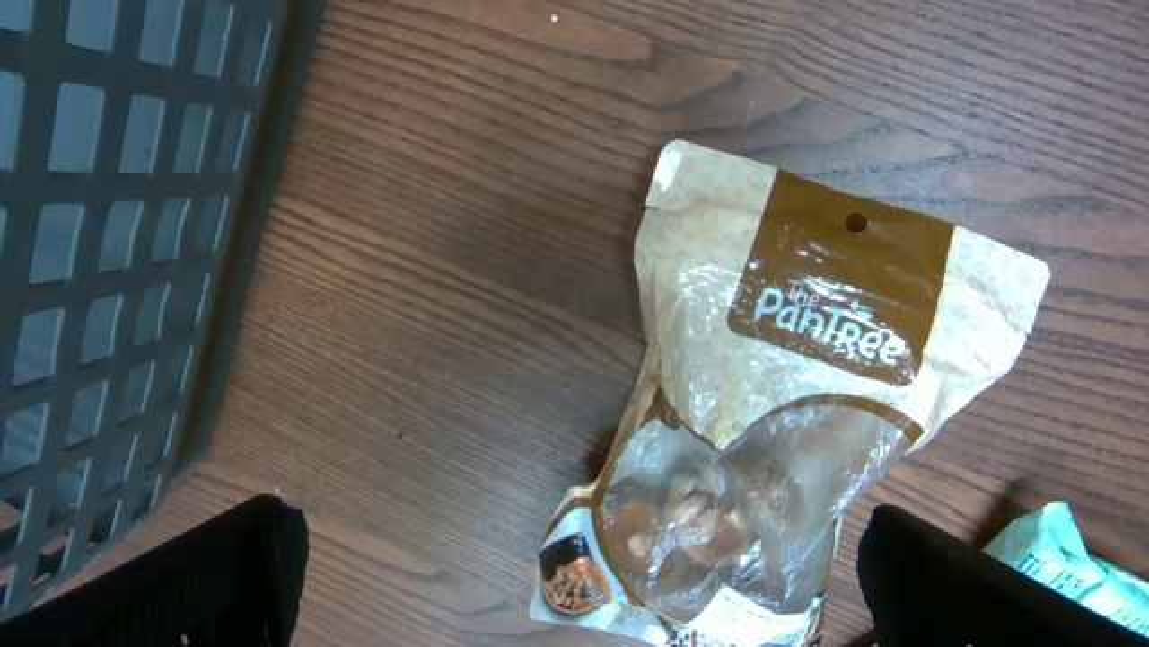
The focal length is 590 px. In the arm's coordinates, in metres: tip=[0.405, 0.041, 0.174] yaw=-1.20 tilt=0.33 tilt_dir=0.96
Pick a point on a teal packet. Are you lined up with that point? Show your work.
Teal packet: pixel (1038, 545)
Going straight down, the gripper lands at: (644, 340)
Gap right in the image ≈ 0.157 m
Gap up in the image ≈ -0.072 m
Image right, in the arm's axes = (cos(yaw), sin(yaw)) = (cos(-1.20), sin(-1.20)) = (0.362, -0.932)
Image up, in the arm's axes = (-sin(yaw), cos(yaw)) = (0.932, 0.362)
Move = gap right × image right + gap up × image up = 0.157 × (0.362, -0.932) + (-0.072) × (0.932, 0.362) = (-0.010, -0.172) m
Goal = tip + move = (0.405, 0.041) + (-0.010, -0.172) = (0.395, -0.131) m
Length of the move = √((-0.010)² + (-0.172)²) = 0.172 m
Lined up (within 0.02 m)? 0.172 ≥ 0.02, so no
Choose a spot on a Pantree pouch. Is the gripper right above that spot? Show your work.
Pantree pouch: pixel (839, 313)
Going straight down, the gripper lands at: (644, 340)
Gap right in the image ≈ 0.072 m
Gap up in the image ≈ 0.018 m
Image right, in the arm's axes = (cos(yaw), sin(yaw)) = (cos(-1.20), sin(-1.20)) = (0.362, -0.932)
Image up, in the arm's axes = (-sin(yaw), cos(yaw)) = (0.932, 0.362)
Move = gap right × image right + gap up × image up = 0.072 × (0.362, -0.932) + 0.018 × (0.932, 0.362) = (0.043, -0.061) m
Goal = tip + move = (0.405, 0.041) + (0.043, -0.061) = (0.448, -0.020) m
Length of the move = √(0.043² + (-0.061)²) = 0.075 m
Lined up (within 0.02 m)? 0.075 ≥ 0.02, so no
